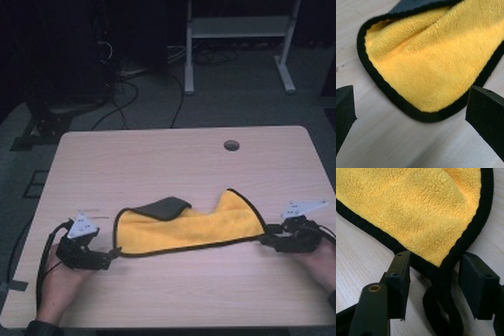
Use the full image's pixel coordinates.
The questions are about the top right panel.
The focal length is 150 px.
depth of the cloth near <435, 70>
[A] 2.1 cm
[B] 16.7 cm
[C] 4.2 cm
[D] 8.4 cm
Answer:
[B] 16.7 cm
the camera and pixel <453, 94> more than 20 cm apart?
[A] No
[B] Yes
Answer:
[A] No
Verify: pixel <384, 53> has smaller depth from the camera than pixel <395, 118>.
[A] No
[B] Yes
Answer:
[A] No
pixel <462, 26> further from lens than pixel <402, 137>
[A] No
[B] Yes
Answer:
[B] Yes
what depth is pixel <360, 60> at
[A] 2.8 cm
[B] 8.8 cm
[C] 5.0 cm
[D] 15.6 cm
Answer:
[D] 15.6 cm
